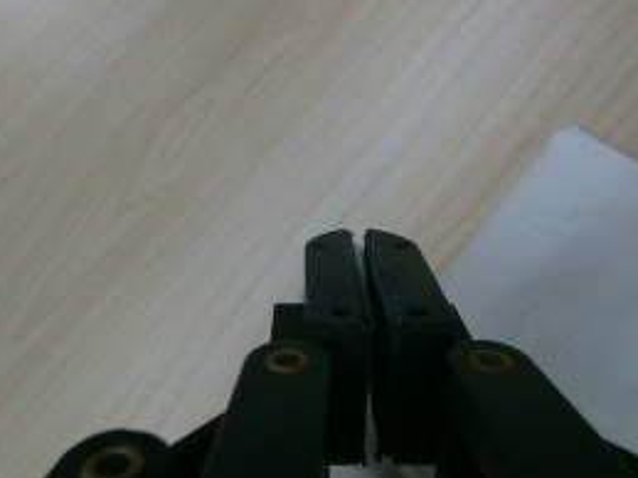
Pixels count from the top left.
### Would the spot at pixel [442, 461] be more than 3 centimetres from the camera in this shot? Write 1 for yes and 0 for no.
1

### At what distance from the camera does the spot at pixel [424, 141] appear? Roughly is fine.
0.21 metres

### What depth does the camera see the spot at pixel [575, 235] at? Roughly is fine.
0.20 metres

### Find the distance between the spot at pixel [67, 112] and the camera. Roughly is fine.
0.24 metres

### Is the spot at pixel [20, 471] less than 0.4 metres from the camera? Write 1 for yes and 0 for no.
1

